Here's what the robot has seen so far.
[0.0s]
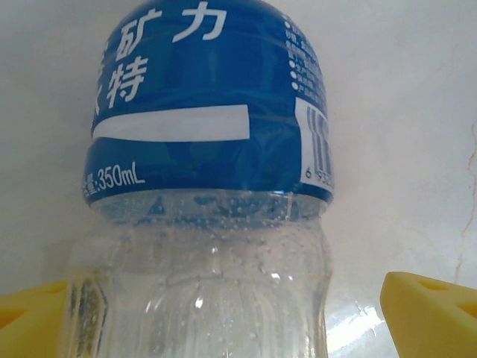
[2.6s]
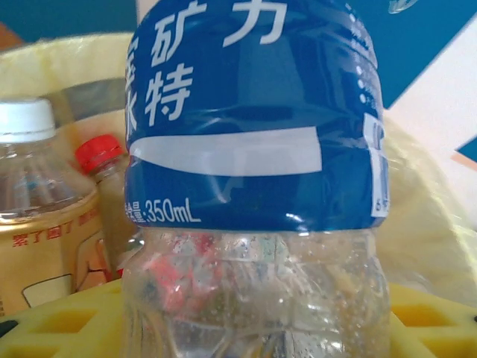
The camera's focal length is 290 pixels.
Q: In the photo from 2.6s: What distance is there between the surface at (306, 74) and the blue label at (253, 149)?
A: Approximately 21 mm.
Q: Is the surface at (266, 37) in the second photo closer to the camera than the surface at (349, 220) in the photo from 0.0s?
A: Yes.
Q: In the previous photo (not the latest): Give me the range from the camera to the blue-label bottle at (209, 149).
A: Approximately 54 mm.
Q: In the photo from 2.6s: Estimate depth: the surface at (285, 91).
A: Approximately 64 mm.
